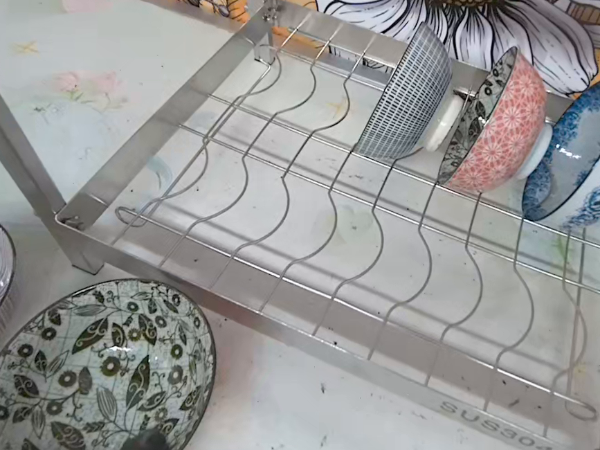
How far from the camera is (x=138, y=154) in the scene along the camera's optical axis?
0.377m

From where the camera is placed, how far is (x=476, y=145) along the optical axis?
303 mm

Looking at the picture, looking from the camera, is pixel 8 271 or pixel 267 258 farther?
pixel 267 258

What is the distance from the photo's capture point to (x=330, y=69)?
483mm

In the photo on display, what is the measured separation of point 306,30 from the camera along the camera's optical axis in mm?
482

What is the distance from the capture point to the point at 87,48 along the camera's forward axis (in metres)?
0.539

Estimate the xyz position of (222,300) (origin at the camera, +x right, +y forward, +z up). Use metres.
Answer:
(-0.043, 0.302, -0.042)

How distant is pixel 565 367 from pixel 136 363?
30.0cm

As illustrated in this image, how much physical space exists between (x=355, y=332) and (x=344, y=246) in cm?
7.0

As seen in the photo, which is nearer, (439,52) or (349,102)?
(439,52)

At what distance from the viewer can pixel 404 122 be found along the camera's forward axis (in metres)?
0.332

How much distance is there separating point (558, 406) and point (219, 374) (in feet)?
0.780

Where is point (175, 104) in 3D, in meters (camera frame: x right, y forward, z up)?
(-0.095, 0.397, 0.092)

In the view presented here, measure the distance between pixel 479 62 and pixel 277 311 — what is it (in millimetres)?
319

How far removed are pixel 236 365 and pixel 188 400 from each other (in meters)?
0.039

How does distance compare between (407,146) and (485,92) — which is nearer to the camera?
(407,146)

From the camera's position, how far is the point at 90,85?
1.659 feet

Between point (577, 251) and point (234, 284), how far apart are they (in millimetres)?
290

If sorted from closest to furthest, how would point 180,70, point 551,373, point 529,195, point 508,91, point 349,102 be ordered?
point 508,91 < point 551,373 < point 529,195 < point 349,102 < point 180,70

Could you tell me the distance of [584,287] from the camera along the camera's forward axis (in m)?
0.353

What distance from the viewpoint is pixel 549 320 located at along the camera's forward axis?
34.2 centimetres

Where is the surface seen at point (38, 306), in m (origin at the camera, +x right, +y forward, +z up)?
(-0.177, 0.378, -0.051)

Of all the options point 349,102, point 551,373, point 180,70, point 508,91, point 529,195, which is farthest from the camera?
point 180,70
